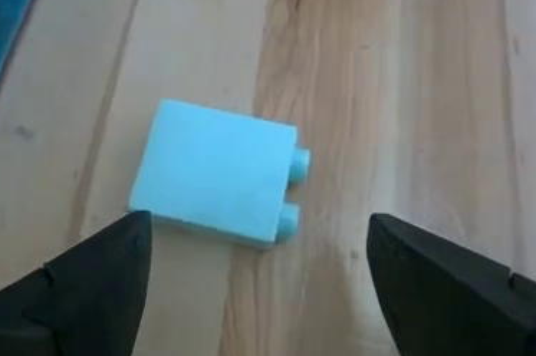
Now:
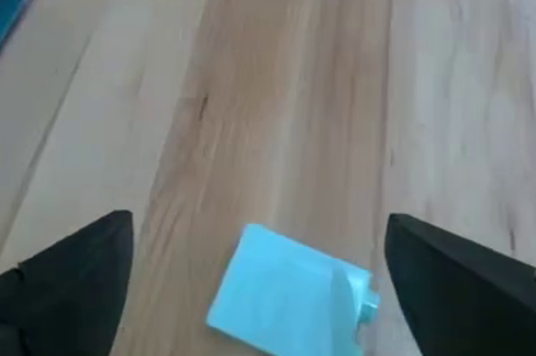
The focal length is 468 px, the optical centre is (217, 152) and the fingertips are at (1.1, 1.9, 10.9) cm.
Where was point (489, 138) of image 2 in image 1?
out of view
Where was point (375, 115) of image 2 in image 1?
out of view
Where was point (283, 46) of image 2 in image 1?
out of view
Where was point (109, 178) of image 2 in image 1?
[206, 74]
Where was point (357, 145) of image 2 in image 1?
[476, 31]
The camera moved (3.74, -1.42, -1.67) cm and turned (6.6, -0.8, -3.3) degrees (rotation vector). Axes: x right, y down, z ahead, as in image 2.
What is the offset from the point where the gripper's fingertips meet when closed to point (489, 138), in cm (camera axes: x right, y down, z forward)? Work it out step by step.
In image 1: out of view, so can't triangulate
Depth ≈ 16.9 cm
Right of the camera = (x − centre x) × depth / focal length = (489 − 217) × 16.9 / 468 = 9.8 cm
Down from the camera = (y − centre y) × depth / focal length = (138 − 152) × 16.9 / 468 = -0.5 cm
From the fingertips = (right, down, depth) − fingertips = (9.8, -0.5, 16.9) − (1.1, 1.9, 10.9) = (8.7, -2.4, 6.0) cm
Between the fingers? no
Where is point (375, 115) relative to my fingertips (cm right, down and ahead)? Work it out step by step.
In image 1: out of view, so can't triangulate
Depth ≈ 17.5 cm
Right of the camera = (x − centre x) × depth / focal length = (375 − 217) × 17.5 / 468 = 5.9 cm
Down from the camera = (y − centre y) × depth / focal length = (115 − 152) × 17.5 / 468 = -1.4 cm
From the fingertips = (right, down, depth) − fingertips = (5.9, -1.4, 17.5) − (1.1, 1.9, 10.9) = (4.8, -3.3, 6.6) cm
Between the fingers? no
